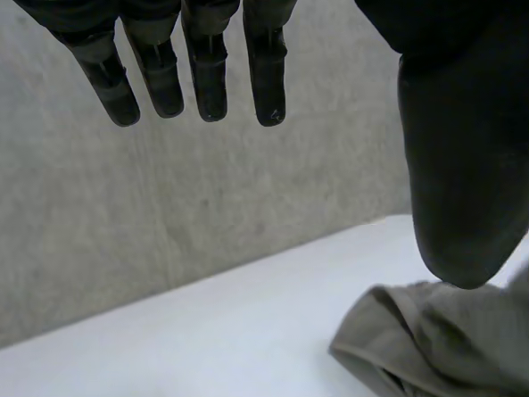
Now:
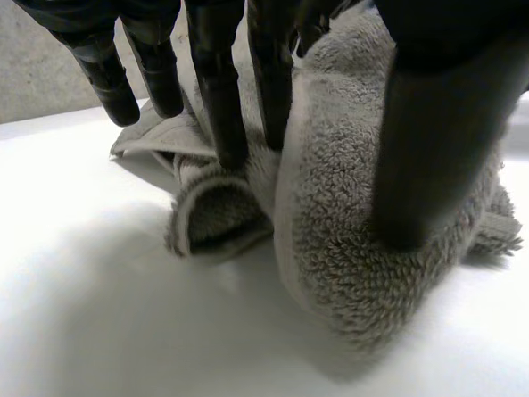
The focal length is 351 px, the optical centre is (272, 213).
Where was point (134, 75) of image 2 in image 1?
[291, 229]
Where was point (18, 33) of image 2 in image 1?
[217, 213]
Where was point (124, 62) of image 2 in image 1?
[284, 220]
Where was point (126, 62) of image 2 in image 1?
[285, 220]
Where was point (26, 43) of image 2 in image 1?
[221, 219]
